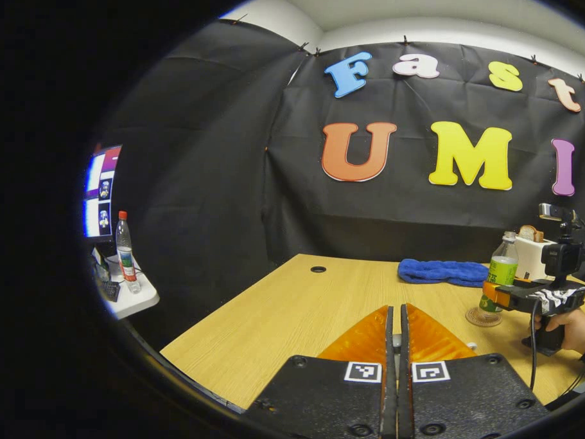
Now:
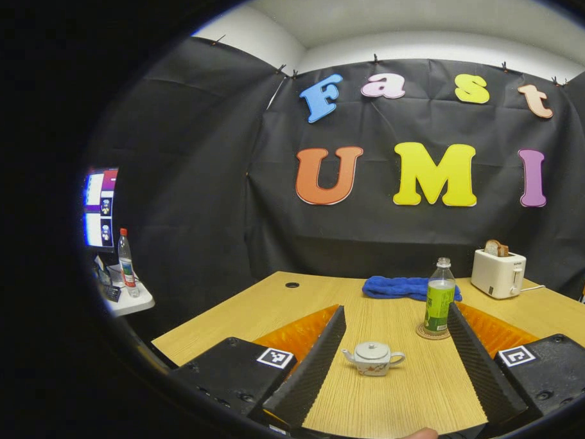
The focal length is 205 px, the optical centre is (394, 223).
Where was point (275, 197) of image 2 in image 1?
[298, 173]
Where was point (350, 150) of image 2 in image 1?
[383, 126]
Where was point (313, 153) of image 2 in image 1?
[342, 127]
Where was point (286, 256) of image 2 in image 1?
[307, 236]
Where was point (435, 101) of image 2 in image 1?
[469, 84]
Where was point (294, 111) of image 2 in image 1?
[319, 86]
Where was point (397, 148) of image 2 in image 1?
[434, 127]
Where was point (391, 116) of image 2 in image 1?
[426, 95]
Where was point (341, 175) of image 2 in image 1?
[373, 151]
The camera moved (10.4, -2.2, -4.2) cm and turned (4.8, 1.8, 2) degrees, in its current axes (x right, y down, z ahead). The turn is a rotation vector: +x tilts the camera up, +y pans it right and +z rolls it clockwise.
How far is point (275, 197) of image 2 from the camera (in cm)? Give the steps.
Match in image 1: (298, 173)
Lens distortion: too large to triangulate
Depth ≈ 79.3 cm
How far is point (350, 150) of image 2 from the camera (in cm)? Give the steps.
Match in image 1: (383, 126)
Lens distortion: too large to triangulate
Depth ≈ 82.3 cm
